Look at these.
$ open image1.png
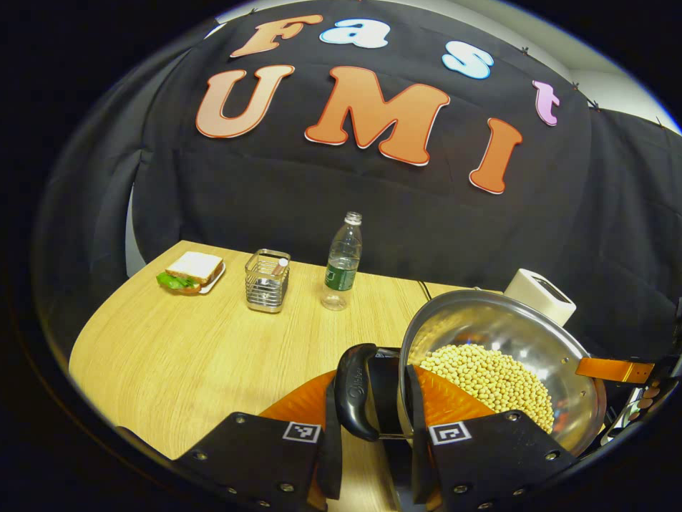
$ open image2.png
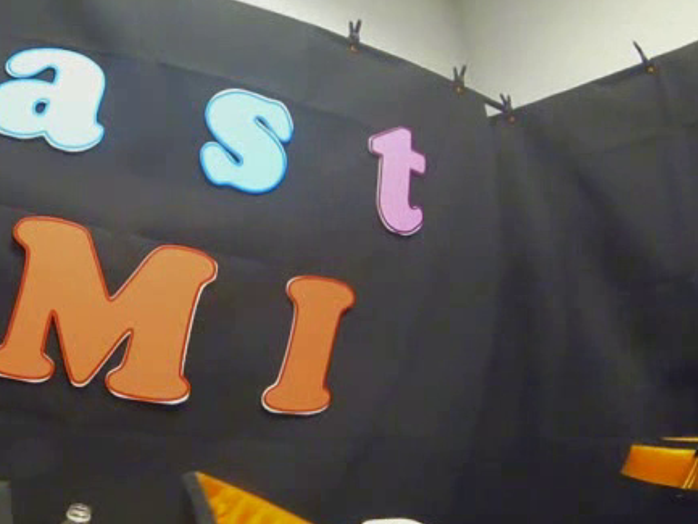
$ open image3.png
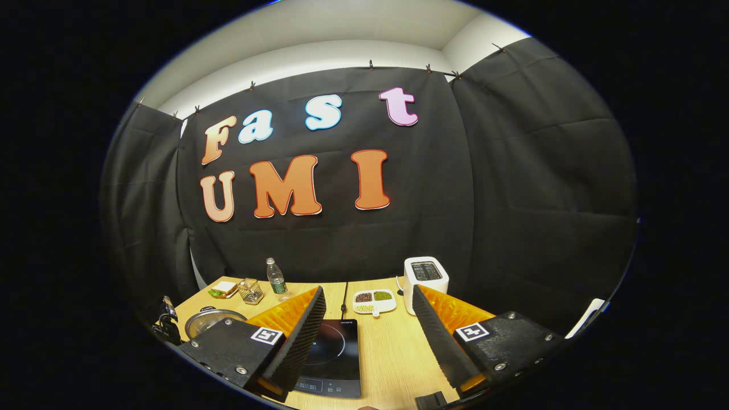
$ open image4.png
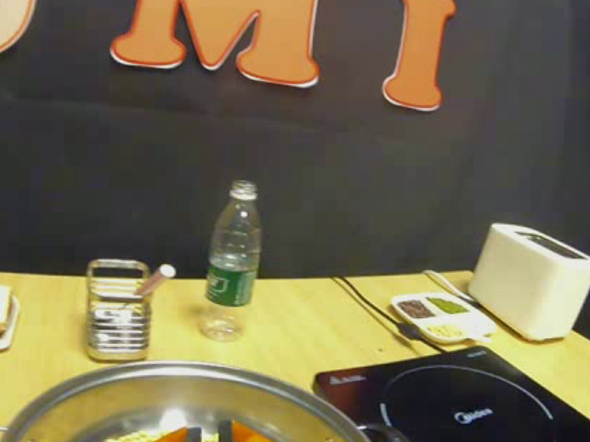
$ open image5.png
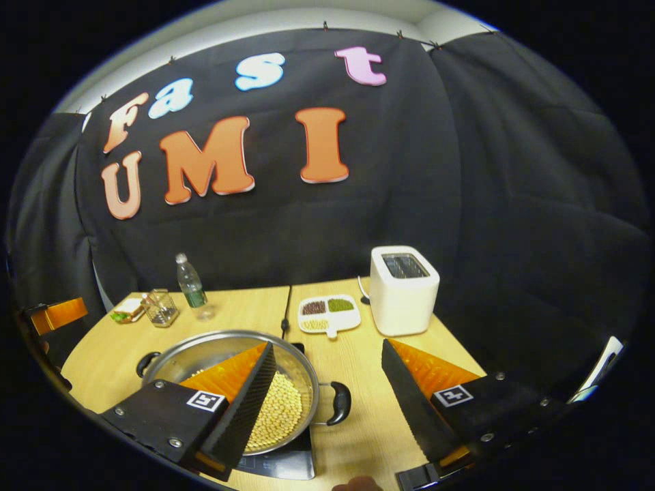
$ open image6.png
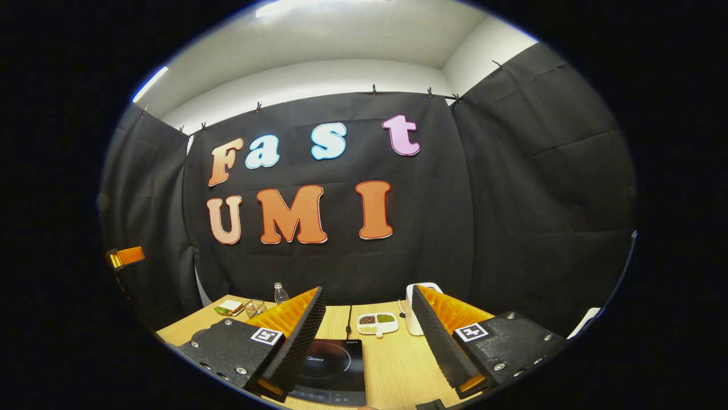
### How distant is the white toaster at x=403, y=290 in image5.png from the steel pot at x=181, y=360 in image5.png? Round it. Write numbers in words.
Forty-seven centimetres

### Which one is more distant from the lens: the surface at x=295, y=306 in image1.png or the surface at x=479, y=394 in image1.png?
The surface at x=295, y=306 in image1.png

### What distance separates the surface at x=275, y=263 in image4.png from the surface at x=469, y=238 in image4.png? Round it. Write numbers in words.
Forty-nine centimetres

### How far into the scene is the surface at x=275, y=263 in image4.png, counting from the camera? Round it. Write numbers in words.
Ninety-two centimetres

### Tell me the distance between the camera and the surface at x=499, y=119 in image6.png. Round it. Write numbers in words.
Sixty-eight centimetres

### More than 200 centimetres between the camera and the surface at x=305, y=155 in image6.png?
Nope

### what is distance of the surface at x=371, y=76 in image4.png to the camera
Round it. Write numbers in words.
Eighty-three centimetres

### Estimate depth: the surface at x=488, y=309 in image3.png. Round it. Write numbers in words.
Seventy-one centimetres

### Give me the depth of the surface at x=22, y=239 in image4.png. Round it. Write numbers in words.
Seventy-two centimetres

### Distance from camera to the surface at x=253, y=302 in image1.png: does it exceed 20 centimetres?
Yep

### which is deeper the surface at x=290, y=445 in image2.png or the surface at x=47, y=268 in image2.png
The surface at x=290, y=445 in image2.png

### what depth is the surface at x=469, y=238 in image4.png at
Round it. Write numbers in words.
One hundred six centimetres

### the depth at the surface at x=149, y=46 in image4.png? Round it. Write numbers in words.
Sixty-eight centimetres

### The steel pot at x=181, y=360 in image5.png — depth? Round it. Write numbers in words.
Twenty-nine centimetres

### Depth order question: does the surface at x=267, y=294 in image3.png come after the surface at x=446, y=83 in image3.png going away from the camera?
Nope

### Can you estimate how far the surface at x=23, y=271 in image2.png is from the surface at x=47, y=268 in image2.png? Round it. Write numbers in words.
Four centimetres

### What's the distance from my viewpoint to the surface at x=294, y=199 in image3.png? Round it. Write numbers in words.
Eighty-five centimetres

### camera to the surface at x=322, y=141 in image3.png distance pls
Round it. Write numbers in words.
Eighty-four centimetres

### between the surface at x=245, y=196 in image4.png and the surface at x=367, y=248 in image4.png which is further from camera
The surface at x=367, y=248 in image4.png

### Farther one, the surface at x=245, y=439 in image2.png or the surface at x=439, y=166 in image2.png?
The surface at x=439, y=166 in image2.png

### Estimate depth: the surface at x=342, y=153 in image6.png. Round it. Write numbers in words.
Ninety-four centimetres

